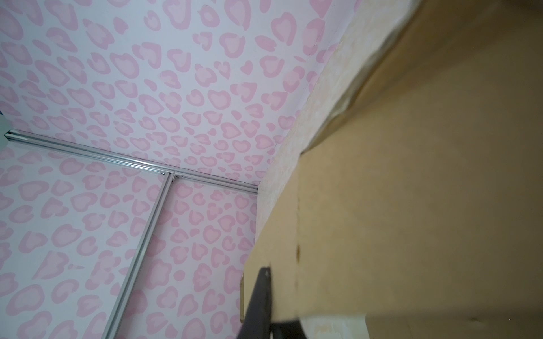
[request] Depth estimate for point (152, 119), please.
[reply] 66.7 cm.
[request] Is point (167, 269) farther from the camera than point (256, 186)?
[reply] No.
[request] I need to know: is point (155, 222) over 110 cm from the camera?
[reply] No.
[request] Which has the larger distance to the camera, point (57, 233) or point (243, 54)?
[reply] Point (57, 233).
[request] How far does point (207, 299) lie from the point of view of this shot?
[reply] 67.3 cm.
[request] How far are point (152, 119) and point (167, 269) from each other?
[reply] 49.9 cm.
